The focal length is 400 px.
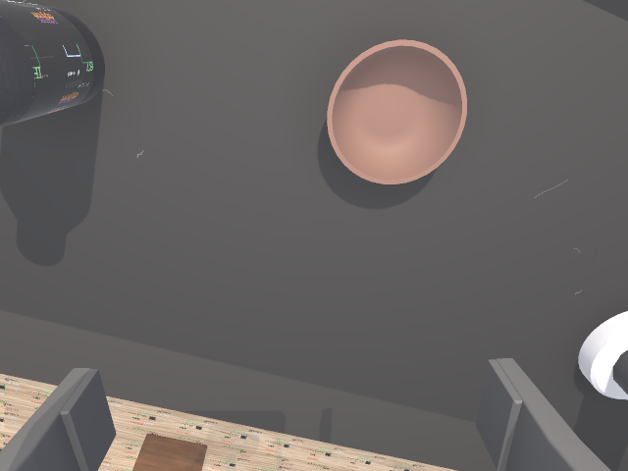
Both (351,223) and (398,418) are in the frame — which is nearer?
(351,223)

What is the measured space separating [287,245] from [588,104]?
22.7 cm

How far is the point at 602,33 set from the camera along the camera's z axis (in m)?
0.248

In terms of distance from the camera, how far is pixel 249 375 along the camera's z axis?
1.192 feet

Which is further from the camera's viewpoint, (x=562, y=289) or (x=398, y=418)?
(x=398, y=418)

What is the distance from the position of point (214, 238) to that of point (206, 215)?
0.065ft

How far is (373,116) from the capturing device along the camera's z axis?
262 mm

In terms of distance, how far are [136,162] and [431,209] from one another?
0.212m

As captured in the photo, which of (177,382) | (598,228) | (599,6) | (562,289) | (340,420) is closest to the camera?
(599,6)

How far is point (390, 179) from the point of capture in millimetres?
257

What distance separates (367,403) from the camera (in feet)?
1.258

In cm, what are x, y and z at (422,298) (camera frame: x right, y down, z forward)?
(9.0, 5.2, 33.1)

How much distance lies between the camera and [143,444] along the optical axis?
1600 mm

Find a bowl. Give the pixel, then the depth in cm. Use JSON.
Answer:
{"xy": [396, 112], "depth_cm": 26.1}

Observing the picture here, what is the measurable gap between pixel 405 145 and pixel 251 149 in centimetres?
10.4

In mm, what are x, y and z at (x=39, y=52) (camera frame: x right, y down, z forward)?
(-128, -85, 186)

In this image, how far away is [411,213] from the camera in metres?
0.297

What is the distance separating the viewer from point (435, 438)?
1.337 feet
